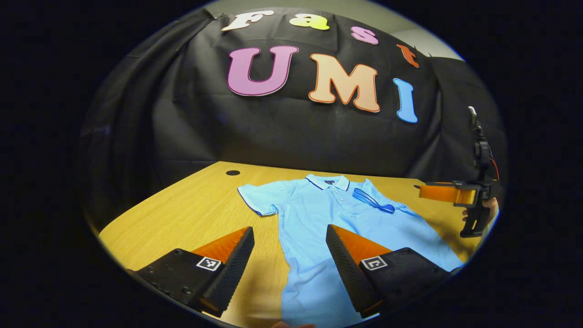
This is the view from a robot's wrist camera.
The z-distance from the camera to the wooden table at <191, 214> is 23.1 cm.
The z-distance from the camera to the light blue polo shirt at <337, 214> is 28.3 cm.
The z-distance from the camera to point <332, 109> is 53.2 cm.
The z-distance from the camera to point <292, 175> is 53.7 cm.
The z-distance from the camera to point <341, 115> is 54.1 cm.
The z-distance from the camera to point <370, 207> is 31.1 cm.
